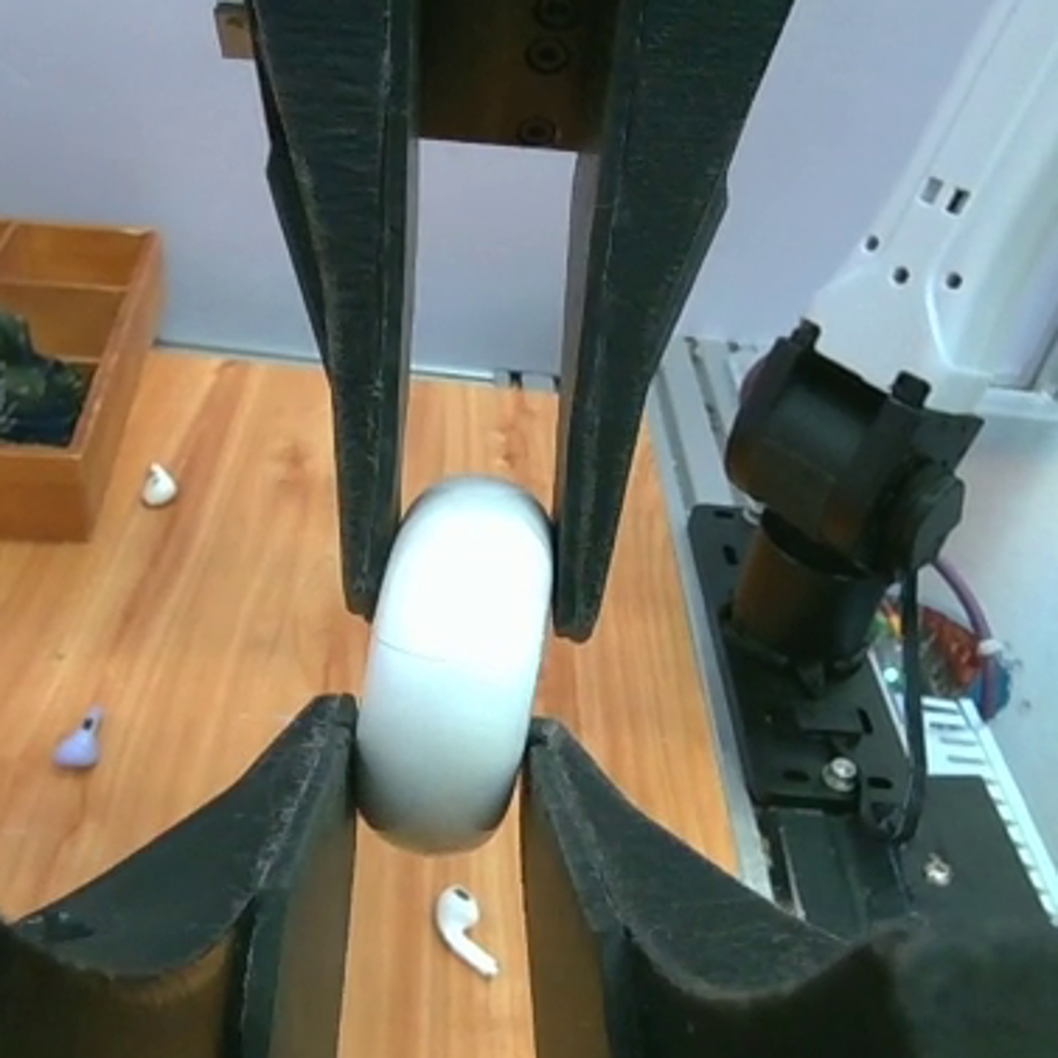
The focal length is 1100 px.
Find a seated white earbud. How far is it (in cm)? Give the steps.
Pixel: (458, 913)
Edge pixels: (447, 888), (476, 970)
Size in the image = sqrt((476 - 447)^2 + (970 - 888)^2) = 87 px
True size: about 2.9 cm
Depth = focal length * true size / size in the image = 1100 * 2.9 / 87 = 36.7 cm
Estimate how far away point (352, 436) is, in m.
0.127
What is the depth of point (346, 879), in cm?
13.3
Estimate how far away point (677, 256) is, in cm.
11.8
